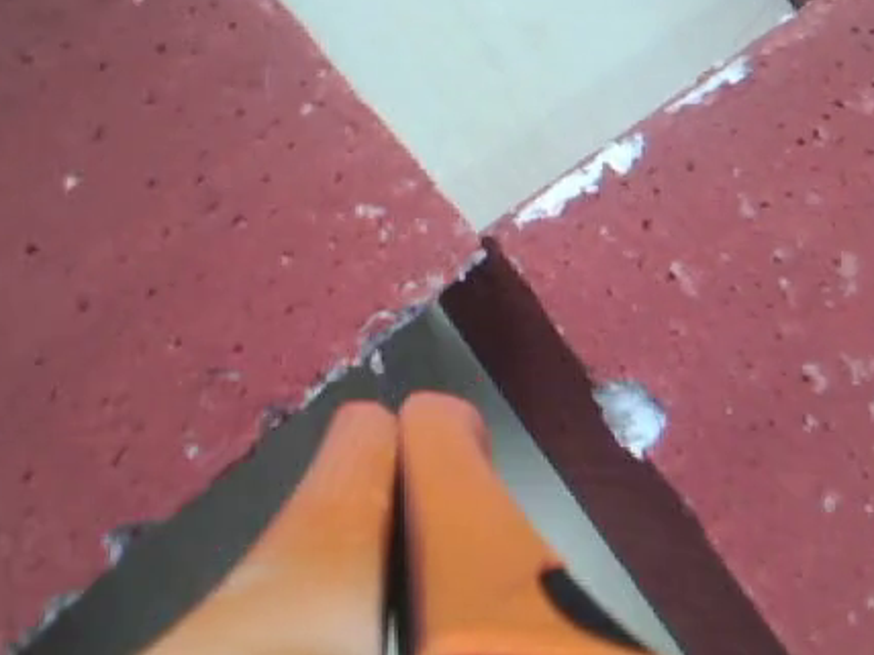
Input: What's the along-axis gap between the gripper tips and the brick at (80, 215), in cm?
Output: 4.6 centimeters
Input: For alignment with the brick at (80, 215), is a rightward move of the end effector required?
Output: no
